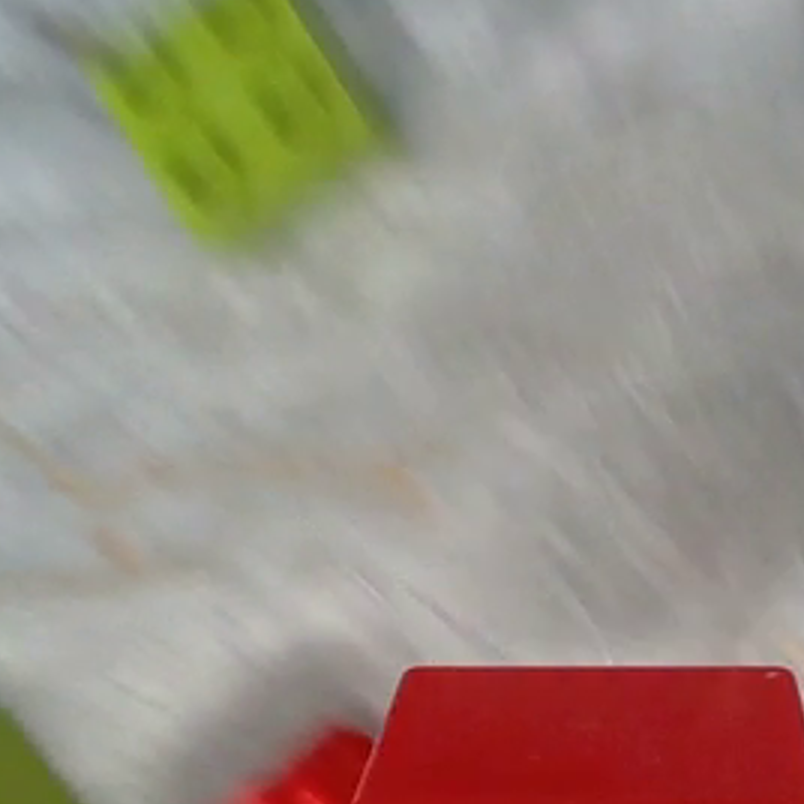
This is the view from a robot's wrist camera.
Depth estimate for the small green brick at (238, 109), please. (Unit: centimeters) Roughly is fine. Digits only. 17
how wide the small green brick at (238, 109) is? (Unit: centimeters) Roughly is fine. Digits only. 3
